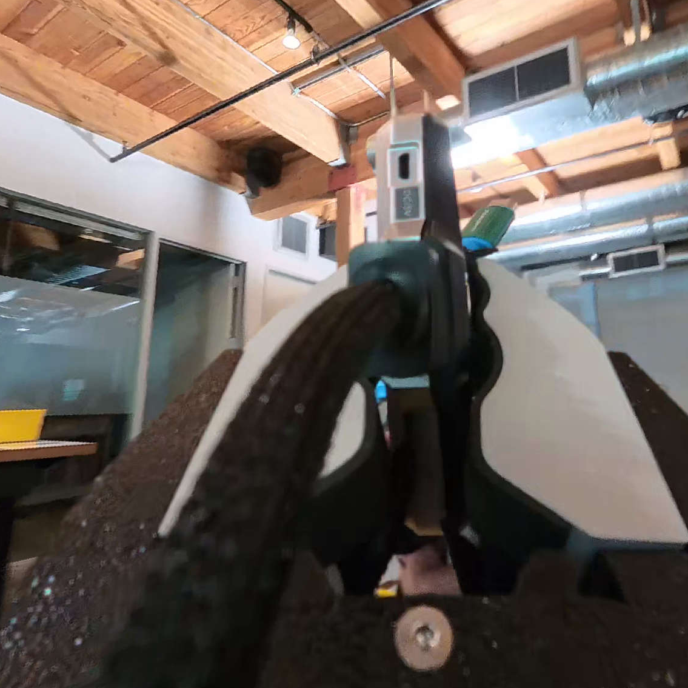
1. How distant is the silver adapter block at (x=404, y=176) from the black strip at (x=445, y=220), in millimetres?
14 mm.
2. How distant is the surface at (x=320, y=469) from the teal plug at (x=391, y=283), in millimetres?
41 mm.
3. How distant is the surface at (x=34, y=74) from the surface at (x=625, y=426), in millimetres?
4591 mm.
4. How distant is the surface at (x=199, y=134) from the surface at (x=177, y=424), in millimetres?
5084 mm.
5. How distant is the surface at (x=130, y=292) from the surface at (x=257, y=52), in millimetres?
2143 mm.
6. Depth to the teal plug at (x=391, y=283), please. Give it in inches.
3.8 in.
